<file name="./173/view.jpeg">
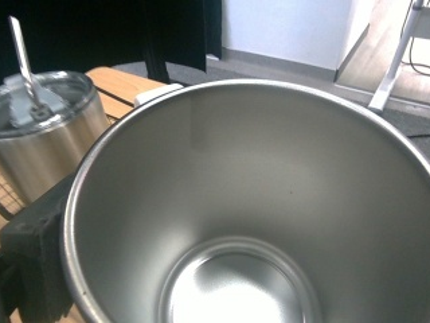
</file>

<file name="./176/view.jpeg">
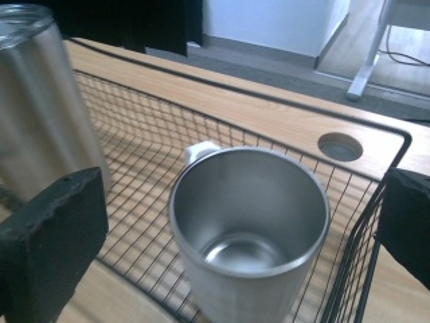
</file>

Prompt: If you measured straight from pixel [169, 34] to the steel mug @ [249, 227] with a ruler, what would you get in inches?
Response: 55

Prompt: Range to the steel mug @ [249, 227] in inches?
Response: 10

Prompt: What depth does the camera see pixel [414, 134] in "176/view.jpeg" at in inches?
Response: 14

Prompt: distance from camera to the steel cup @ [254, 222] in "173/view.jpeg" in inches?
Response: 4

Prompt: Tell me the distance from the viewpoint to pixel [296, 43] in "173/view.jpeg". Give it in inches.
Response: 71

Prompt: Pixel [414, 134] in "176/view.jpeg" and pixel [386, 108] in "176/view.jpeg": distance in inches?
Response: 54

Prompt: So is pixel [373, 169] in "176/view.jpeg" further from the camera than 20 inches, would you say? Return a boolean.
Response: False

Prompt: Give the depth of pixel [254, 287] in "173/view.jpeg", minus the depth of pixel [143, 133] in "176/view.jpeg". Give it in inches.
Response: -10

